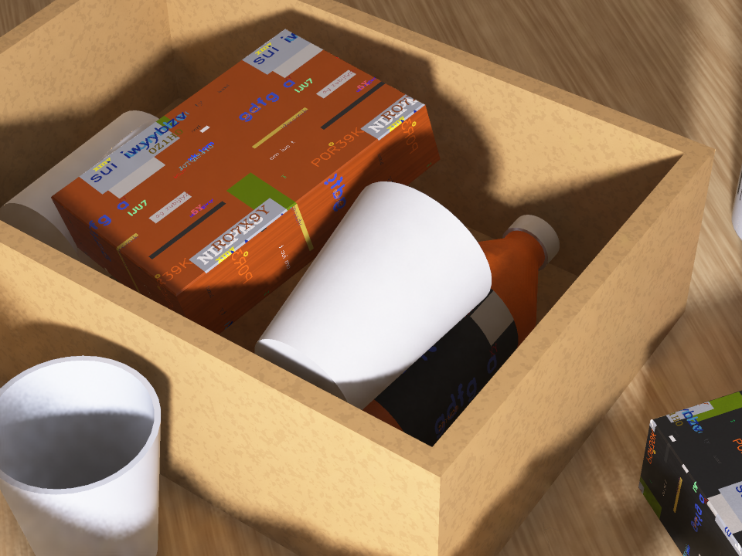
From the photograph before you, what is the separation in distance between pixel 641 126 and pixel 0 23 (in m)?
0.508

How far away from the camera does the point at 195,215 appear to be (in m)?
0.759

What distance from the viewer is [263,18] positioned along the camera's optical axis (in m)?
0.909

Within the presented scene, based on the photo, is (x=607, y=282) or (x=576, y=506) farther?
(x=576, y=506)

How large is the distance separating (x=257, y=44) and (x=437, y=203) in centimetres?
26.6

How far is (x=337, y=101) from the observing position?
0.795 meters

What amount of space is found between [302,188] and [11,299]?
0.521 feet

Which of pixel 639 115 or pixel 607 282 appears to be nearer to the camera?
pixel 607 282

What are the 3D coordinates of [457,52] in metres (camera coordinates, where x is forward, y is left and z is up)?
(0.842, -0.048, 0.126)

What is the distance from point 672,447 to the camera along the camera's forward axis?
0.721 metres

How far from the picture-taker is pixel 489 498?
69.6 centimetres

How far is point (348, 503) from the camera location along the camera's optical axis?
0.686 metres

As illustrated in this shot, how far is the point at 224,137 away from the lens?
0.797 meters

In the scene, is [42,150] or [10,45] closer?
[10,45]

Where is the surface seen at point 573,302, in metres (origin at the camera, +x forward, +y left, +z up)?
(0.701, -0.094, -0.011)

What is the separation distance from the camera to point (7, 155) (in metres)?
0.887

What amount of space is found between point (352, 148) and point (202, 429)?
16.1 centimetres

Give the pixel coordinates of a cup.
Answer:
(378, 294)
